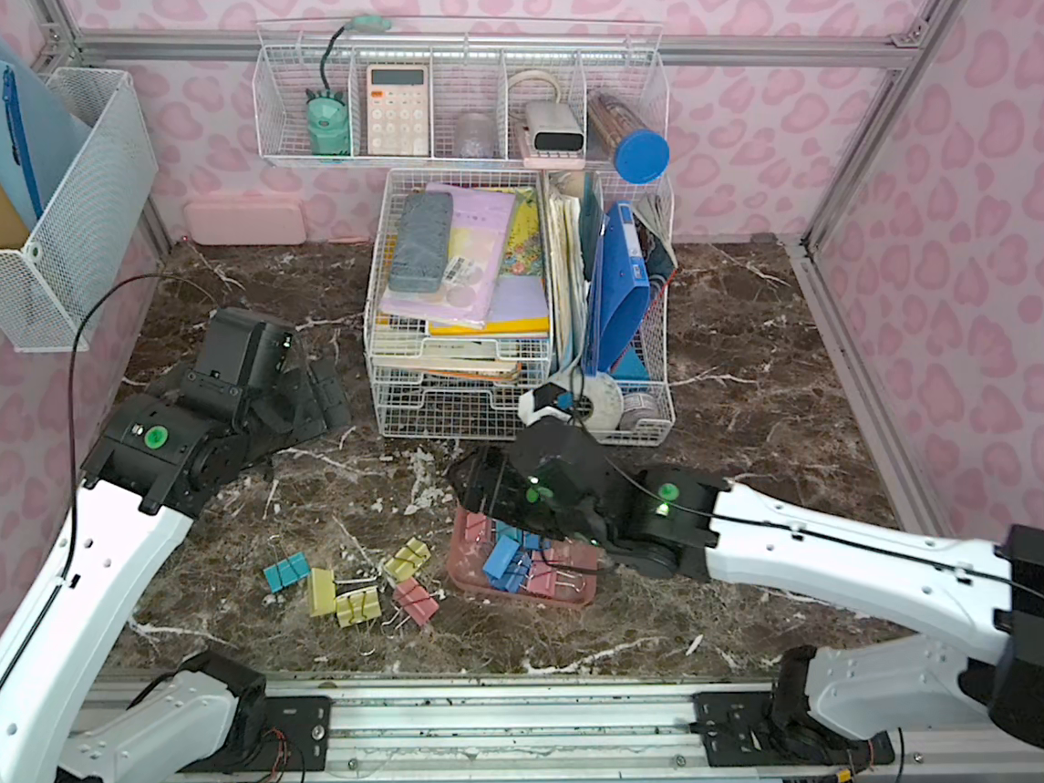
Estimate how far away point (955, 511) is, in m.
0.941
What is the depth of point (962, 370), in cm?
92.9
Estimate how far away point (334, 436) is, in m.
0.988
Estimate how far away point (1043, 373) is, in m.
0.801
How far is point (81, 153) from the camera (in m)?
0.792
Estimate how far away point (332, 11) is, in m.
0.950
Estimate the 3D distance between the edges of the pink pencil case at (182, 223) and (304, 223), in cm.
21.6
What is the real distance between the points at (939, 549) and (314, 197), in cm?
99.1
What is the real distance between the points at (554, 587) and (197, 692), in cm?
42.3
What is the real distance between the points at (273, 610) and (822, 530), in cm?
63.7
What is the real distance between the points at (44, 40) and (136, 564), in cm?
80.2
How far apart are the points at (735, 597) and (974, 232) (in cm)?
57.7
